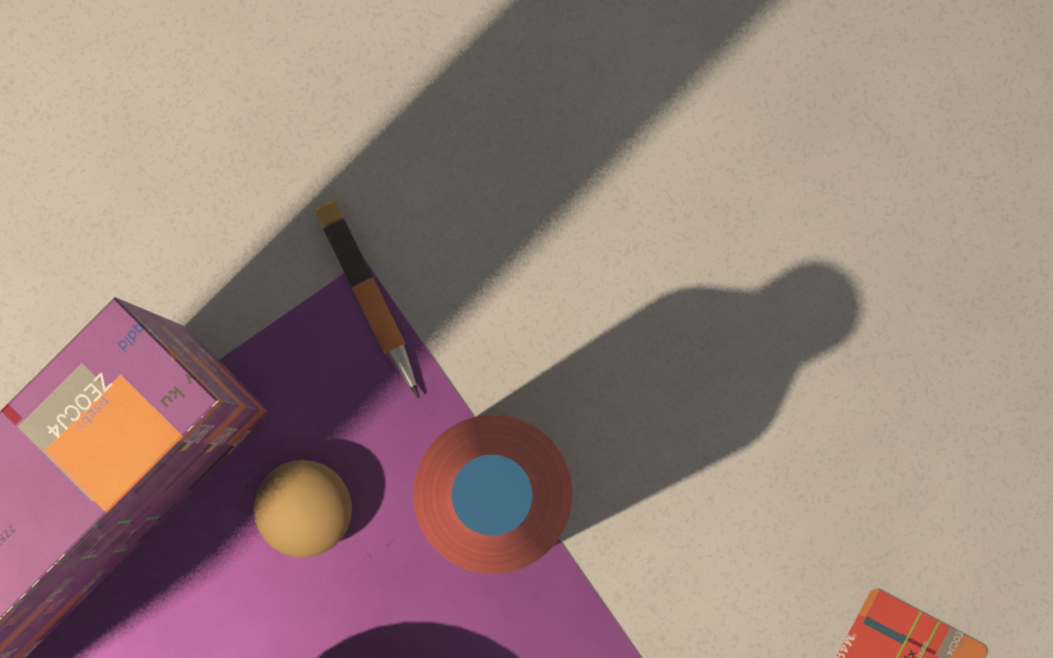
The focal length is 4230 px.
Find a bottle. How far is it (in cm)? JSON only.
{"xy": [493, 494], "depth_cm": 156.4}
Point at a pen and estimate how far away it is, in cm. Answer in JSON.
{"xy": [365, 289], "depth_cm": 173.2}
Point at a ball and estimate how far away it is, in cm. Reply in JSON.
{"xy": [302, 508], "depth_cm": 169.9}
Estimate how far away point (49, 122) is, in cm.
174.5
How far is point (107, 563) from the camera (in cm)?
167.3
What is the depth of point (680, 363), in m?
1.741
